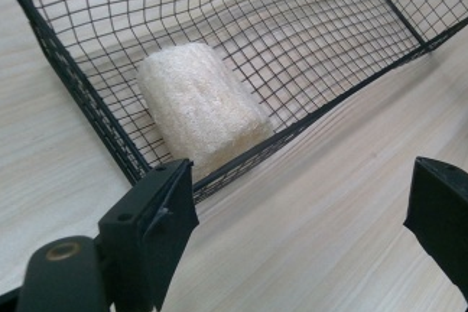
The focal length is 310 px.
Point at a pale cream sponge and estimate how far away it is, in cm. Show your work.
Position in the image: (211, 117)
Opposite edges: (159, 126), (236, 79)
Size in the image = √((236 - 159)² + (126 - 79)²) = 90 px
True size ≈ 5.3 cm
Distance = focal length × true size / size in the image = 310 × 5.3 / 90 = 18.3 cm
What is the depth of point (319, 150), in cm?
27.2
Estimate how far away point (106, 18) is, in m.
0.239
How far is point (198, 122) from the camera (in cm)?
17.3
